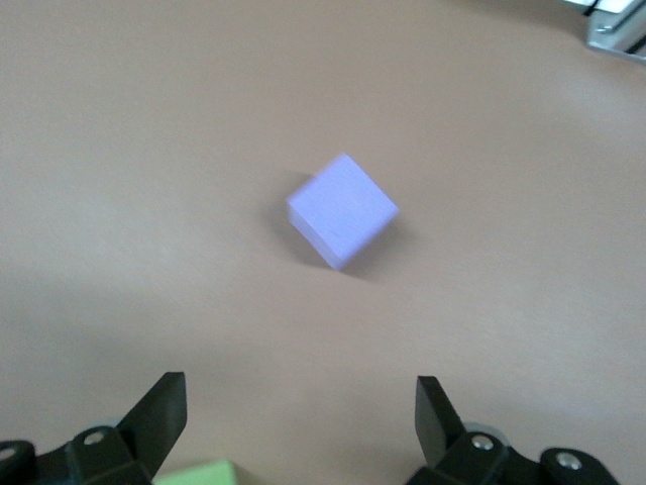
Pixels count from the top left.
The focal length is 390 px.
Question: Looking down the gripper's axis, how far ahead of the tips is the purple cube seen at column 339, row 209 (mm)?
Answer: 139 mm.

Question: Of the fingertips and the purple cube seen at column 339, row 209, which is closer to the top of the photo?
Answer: The purple cube seen at column 339, row 209.

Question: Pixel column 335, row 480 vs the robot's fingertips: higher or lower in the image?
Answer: Lower.

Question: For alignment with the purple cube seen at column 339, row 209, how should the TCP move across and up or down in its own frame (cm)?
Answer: Right by 2.0 cm and up by 7.8 cm.

